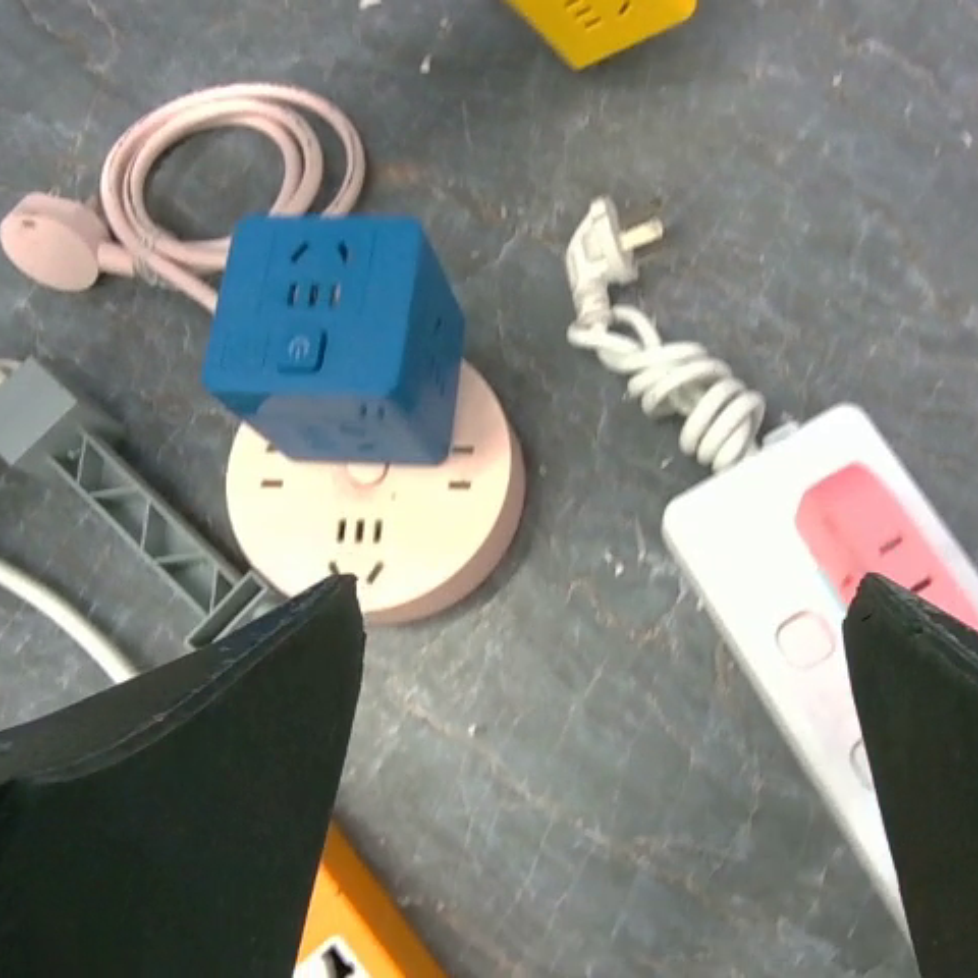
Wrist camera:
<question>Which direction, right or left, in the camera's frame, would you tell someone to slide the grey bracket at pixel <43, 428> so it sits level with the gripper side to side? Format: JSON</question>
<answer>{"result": "right"}</answer>
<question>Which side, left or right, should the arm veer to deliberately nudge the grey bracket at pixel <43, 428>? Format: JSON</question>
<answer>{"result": "left"}</answer>
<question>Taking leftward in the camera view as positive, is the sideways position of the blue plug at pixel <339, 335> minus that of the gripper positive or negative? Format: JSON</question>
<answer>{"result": "positive"}</answer>
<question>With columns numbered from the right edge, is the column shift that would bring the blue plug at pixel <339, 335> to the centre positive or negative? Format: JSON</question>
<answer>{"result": "negative"}</answer>
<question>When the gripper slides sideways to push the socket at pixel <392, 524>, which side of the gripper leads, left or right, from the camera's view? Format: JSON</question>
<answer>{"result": "left"}</answer>
